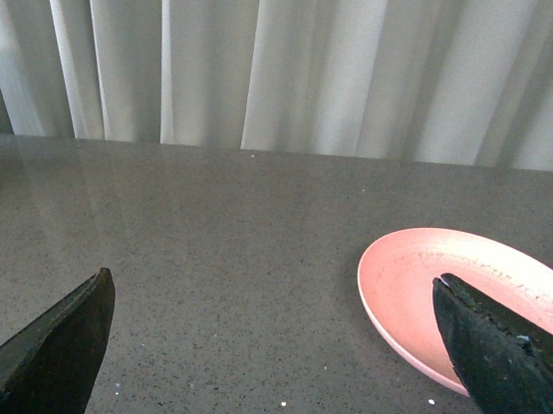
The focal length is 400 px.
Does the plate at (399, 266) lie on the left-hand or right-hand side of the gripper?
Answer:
right
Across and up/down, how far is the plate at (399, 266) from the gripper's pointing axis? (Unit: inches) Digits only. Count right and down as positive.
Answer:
7.2, 8.8
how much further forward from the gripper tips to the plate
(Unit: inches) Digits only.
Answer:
11.0
